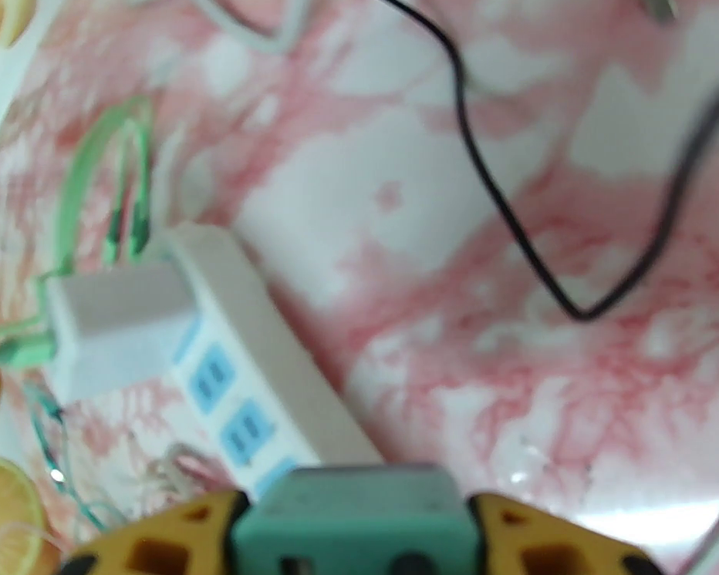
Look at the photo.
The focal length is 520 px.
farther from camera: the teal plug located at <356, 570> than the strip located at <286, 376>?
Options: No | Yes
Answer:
No
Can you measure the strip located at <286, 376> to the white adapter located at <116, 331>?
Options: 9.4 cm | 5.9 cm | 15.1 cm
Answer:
5.9 cm
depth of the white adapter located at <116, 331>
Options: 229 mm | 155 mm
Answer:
155 mm
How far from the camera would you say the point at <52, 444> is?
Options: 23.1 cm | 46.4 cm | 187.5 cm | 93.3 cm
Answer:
46.4 cm
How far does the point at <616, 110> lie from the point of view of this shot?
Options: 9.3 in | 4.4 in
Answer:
4.4 in
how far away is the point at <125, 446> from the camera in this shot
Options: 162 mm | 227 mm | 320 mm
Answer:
320 mm
